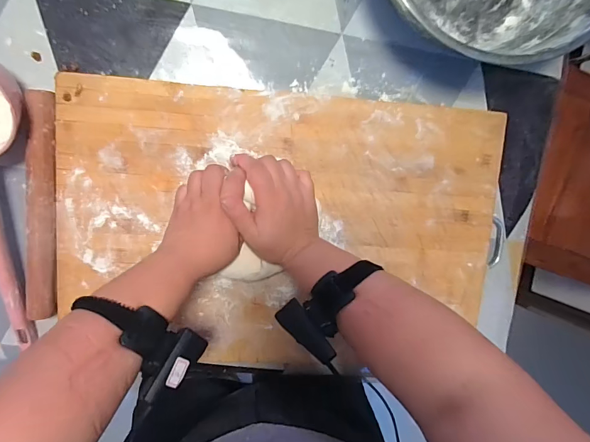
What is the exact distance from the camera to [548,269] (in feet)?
3.32

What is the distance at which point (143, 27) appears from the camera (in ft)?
1.36

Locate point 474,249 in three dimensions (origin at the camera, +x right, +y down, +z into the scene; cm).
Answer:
(24.2, 3.9, 51.2)

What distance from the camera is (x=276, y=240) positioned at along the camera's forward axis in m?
0.38

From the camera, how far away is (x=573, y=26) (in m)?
0.44

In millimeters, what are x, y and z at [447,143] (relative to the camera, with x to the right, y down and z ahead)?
(194, -100, 481)

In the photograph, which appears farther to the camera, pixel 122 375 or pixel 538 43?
pixel 538 43

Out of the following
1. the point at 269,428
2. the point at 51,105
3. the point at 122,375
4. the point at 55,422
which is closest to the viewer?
the point at 55,422

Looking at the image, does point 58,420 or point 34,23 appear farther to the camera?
point 34,23

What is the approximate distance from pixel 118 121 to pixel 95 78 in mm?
53

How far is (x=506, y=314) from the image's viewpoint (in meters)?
0.56

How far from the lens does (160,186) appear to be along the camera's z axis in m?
0.43

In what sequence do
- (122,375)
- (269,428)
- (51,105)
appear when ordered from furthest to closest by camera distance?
1. (51,105)
2. (269,428)
3. (122,375)

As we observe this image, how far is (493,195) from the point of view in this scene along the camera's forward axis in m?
0.51

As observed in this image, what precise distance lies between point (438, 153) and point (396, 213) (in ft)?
0.31

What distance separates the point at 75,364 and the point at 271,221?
0.705ft

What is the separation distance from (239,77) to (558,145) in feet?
2.75

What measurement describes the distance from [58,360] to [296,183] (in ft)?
0.91

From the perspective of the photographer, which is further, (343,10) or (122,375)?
(343,10)

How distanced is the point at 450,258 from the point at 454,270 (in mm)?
19

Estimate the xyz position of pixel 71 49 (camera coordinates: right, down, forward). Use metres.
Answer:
(-0.265, -0.204, 0.406)

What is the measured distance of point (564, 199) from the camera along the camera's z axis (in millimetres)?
1047

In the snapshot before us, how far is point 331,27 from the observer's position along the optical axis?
45.2cm
